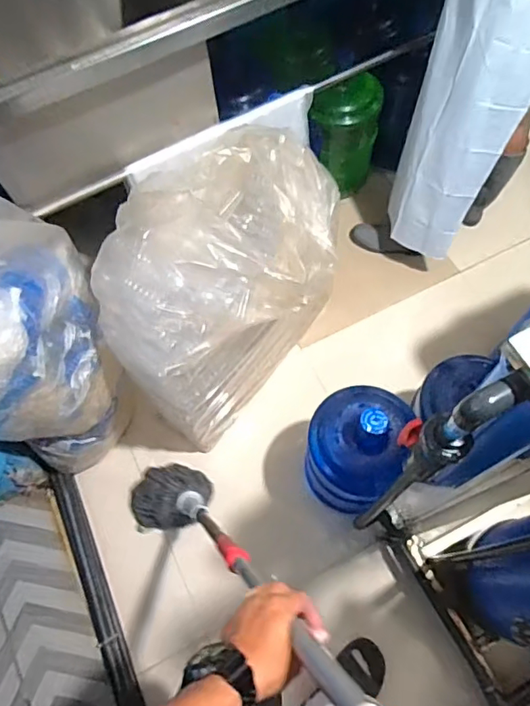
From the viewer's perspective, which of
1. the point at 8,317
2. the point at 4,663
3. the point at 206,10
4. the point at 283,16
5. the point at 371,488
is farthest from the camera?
the point at 283,16

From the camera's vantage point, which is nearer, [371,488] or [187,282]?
[187,282]

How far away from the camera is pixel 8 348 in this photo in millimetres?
938

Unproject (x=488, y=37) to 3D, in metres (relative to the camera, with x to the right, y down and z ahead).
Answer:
(0.445, -0.629, 1.056)

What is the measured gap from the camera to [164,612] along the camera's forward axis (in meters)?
1.38

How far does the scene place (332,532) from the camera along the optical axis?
1481mm

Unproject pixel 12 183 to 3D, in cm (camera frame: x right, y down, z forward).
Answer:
(-56.1, -37.7, 117.4)

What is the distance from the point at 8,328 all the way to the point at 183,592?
0.86 metres

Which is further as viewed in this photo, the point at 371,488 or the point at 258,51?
the point at 258,51

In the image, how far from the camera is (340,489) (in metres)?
1.24

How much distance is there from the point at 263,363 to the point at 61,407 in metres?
0.55

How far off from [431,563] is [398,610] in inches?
6.24

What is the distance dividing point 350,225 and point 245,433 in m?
0.79

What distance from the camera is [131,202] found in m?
1.11

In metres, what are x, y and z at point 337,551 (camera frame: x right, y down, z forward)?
(0.199, 0.548, 1.462)

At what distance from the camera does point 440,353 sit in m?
1.59

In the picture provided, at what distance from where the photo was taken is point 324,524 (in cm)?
148.8

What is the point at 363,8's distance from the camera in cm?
160.9

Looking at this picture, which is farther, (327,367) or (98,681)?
(327,367)

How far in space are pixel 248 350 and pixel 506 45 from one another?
842mm

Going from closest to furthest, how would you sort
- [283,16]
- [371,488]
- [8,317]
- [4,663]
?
1. [8,317]
2. [371,488]
3. [4,663]
4. [283,16]

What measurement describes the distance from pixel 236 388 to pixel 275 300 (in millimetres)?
361

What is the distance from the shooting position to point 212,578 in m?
1.41
